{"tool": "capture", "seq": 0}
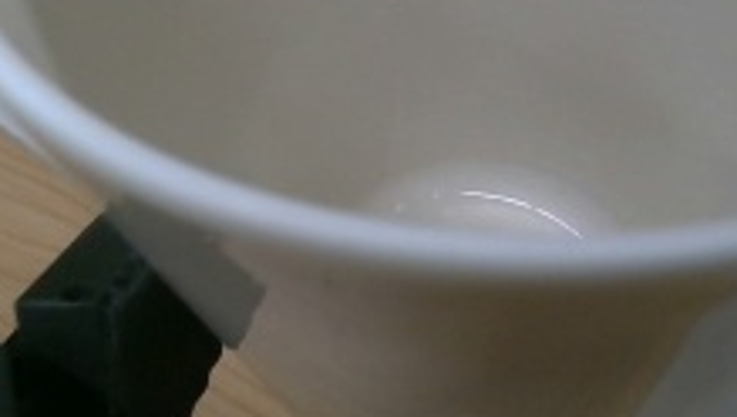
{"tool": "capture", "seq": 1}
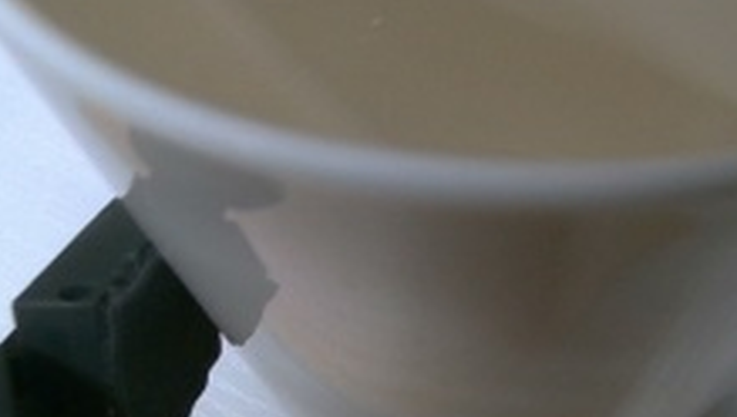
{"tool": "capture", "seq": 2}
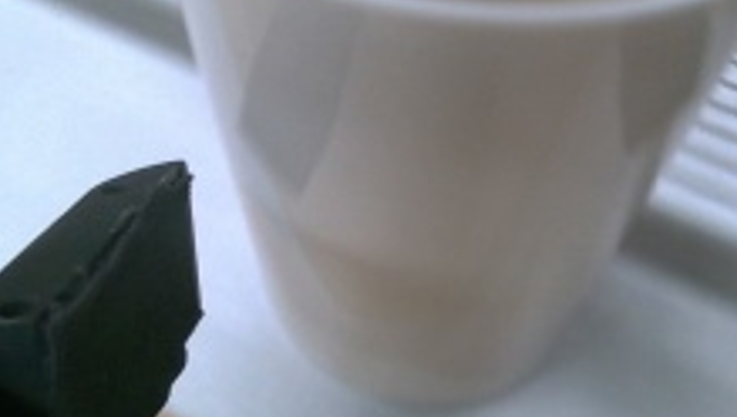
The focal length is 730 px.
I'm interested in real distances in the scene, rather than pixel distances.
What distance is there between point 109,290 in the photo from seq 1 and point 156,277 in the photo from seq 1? 6mm
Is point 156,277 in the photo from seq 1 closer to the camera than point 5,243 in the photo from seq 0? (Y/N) Y
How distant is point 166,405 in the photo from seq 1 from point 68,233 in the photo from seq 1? 82mm
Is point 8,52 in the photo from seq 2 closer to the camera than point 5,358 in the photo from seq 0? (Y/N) N
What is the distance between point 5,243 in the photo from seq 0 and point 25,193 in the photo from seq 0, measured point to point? 16mm
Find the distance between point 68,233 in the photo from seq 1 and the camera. 150mm
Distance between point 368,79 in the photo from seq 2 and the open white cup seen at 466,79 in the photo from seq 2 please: 9mm
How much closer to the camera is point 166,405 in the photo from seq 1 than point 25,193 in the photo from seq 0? 124mm
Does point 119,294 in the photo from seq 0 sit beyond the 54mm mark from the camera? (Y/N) Y
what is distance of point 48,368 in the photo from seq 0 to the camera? 71mm
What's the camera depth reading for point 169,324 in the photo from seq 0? 78mm
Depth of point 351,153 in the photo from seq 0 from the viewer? 147mm
